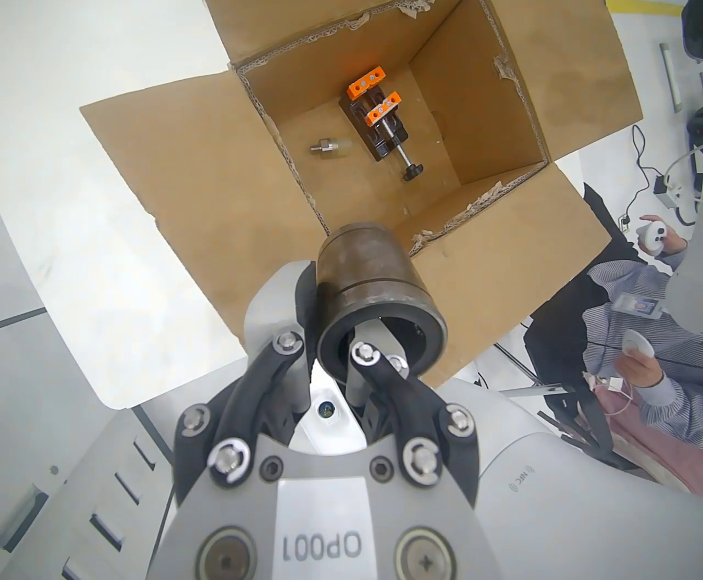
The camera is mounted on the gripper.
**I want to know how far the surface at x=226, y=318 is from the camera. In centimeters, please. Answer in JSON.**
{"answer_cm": 20.1}

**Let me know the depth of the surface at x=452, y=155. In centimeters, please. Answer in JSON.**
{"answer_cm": 44.1}

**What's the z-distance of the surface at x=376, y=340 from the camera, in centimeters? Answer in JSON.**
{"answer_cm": 9.9}

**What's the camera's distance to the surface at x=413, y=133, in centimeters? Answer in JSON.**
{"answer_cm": 42.7}

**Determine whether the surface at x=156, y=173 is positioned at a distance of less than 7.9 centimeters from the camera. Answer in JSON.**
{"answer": false}

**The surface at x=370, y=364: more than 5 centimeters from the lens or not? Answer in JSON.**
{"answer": true}

